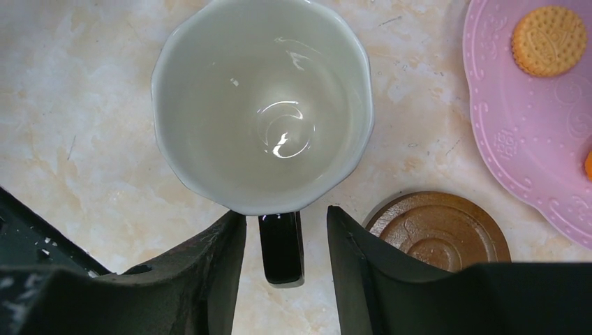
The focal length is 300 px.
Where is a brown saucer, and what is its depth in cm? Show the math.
Position in the image: (430, 223)
Opposite edges: (385, 205), (509, 257)
Apparent size = sqrt((509 - 385)^2 + (257 - 205)^2) = 134 px
True size ≈ 9.6 cm
Depth = focal length * true size / apparent size = 300 * 9.6 / 134 = 21.5 cm
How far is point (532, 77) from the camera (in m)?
0.219
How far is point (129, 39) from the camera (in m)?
0.234
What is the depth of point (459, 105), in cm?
22.6
